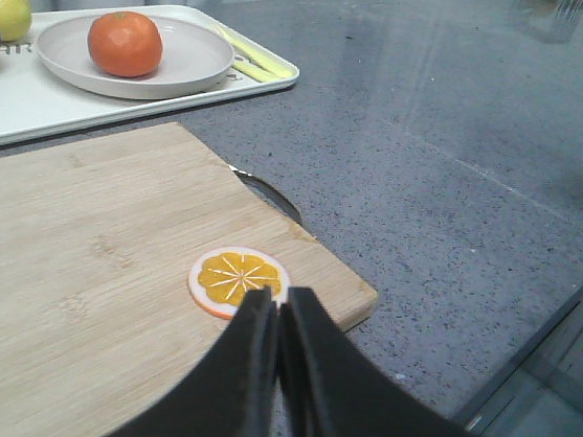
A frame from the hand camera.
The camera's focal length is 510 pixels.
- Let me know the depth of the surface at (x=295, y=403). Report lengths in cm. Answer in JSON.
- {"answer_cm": 9.7}
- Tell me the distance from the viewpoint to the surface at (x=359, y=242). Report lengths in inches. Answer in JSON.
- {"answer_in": 14.6}
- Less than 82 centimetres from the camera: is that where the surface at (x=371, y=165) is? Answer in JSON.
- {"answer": true}
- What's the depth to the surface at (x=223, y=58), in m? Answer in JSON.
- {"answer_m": 0.566}
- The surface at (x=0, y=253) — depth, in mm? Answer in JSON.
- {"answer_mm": 287}
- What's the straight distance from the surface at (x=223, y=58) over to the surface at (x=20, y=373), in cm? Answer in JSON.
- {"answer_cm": 41.9}
